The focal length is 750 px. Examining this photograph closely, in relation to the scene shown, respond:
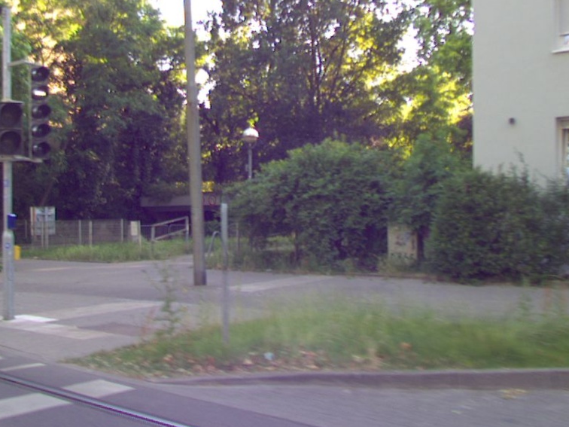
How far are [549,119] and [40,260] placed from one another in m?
15.3

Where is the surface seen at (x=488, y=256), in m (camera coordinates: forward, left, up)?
(14.61, -3.81, -0.79)

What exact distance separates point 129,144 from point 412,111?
55.8 ft

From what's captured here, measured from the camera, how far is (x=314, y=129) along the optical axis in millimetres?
34050

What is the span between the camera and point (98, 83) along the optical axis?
102 ft

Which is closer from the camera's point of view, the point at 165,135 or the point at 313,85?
the point at 313,85

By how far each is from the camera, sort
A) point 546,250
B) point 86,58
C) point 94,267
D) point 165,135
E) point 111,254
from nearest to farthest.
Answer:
point 546,250, point 94,267, point 111,254, point 86,58, point 165,135

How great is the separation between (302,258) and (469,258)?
5.56 m

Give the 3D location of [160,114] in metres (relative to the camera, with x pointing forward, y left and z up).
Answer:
(34.68, 5.82, 4.51)

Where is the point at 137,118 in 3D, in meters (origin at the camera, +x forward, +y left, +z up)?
(34.21, 6.84, 4.26)

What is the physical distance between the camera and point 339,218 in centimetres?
1791

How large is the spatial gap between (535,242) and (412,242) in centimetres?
329

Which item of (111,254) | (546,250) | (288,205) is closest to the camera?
(546,250)

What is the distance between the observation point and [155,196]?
133 ft

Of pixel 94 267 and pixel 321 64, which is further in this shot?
pixel 321 64

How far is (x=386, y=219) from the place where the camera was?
708 inches

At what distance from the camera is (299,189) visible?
727 inches

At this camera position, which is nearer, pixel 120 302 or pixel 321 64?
pixel 120 302

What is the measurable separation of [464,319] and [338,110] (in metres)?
27.8

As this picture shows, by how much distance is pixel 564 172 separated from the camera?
47.4 feet

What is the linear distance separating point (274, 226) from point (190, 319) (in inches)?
399

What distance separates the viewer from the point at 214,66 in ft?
137

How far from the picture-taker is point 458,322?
24.3 feet
